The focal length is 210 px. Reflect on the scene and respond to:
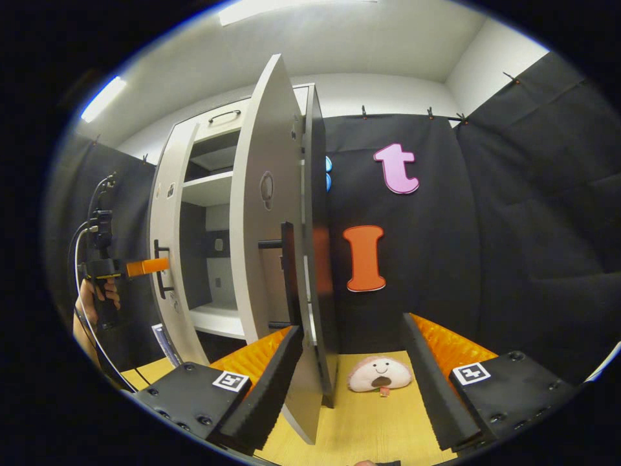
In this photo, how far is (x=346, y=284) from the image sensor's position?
64.6 centimetres

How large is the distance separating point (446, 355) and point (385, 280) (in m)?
0.591

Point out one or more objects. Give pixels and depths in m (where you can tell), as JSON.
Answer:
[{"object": "yellow floor", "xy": [372, 426]}, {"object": "pink plush toy", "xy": [380, 375], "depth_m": 0.374}]

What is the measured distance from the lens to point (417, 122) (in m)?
0.651

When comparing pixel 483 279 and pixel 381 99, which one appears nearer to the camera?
pixel 483 279

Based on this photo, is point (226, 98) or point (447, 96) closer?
point (226, 98)

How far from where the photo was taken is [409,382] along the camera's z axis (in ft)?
1.216

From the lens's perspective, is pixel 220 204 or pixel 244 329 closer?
pixel 244 329

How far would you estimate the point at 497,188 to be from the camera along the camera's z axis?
1.536ft

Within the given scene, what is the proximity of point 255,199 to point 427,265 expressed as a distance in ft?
2.050

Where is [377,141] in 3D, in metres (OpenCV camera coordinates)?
(0.233, -0.389, 0.671)

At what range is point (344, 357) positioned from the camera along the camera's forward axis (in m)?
0.588

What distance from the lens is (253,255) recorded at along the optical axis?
0.514 ft

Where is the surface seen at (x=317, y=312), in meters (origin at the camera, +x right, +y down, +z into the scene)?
(0.008, 0.146, 0.316)

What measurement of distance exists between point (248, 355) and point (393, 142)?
2.635 ft

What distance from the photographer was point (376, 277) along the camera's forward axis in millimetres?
629

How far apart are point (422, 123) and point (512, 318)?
0.905m

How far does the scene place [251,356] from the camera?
94mm
